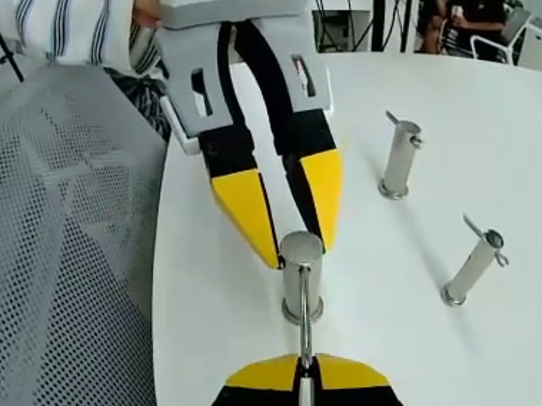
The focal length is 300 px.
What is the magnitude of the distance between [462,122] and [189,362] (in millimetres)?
399

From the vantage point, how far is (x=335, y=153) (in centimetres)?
14.1

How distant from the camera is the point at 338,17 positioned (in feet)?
6.822

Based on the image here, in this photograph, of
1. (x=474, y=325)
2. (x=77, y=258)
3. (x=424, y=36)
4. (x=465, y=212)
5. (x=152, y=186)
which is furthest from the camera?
(x=424, y=36)

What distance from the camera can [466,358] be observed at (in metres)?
0.137

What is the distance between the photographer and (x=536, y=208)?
0.702ft

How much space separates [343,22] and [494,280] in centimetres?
246.1

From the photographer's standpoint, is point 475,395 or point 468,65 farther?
point 468,65

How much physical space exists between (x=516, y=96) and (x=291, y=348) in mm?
595

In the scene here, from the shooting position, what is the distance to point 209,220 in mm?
238

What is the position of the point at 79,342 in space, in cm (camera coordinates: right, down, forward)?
(-13.5, 9.3, 16.2)

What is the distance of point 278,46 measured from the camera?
0.140 meters

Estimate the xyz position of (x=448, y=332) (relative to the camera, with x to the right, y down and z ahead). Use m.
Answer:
(0.110, 0.080, 0.152)

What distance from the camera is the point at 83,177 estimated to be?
22.8 cm

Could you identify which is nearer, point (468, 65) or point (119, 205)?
point (119, 205)

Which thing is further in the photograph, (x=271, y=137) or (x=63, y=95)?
(x=271, y=137)

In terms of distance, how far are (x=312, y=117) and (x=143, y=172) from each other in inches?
8.60

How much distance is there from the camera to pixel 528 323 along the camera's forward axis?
0.462ft

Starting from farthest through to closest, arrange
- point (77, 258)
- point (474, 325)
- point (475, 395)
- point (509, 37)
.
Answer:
point (509, 37), point (77, 258), point (474, 325), point (475, 395)

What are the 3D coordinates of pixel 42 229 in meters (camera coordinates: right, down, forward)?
(-0.169, 0.016, 0.175)

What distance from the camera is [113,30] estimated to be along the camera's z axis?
0.159 metres

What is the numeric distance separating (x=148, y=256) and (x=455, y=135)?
1.181ft

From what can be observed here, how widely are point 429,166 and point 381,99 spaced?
15.0cm
